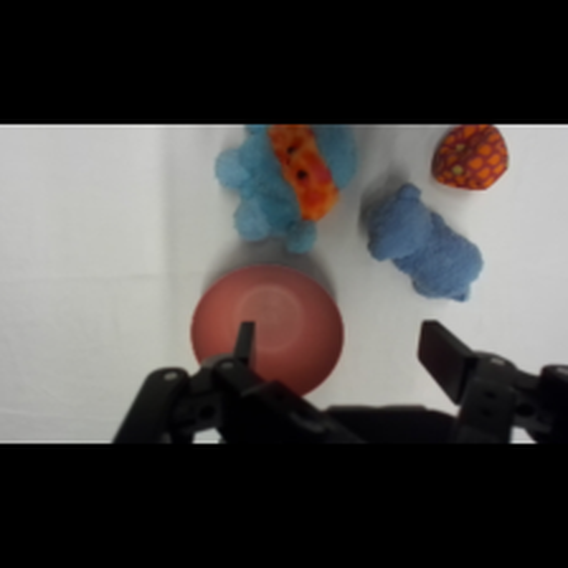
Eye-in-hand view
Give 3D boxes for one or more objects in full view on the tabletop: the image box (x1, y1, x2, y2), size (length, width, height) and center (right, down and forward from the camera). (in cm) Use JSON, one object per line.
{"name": "blue plush toy", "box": [216, 124, 355, 254], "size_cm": [13.4, 11.8, 7.6], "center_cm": [0.1, -10.3, 32.8]}
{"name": "blue plush toy", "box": [368, 185, 484, 302], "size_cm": [15.6, 7.7, 7.4], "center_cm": [15.8, -3.9, 34.9]}

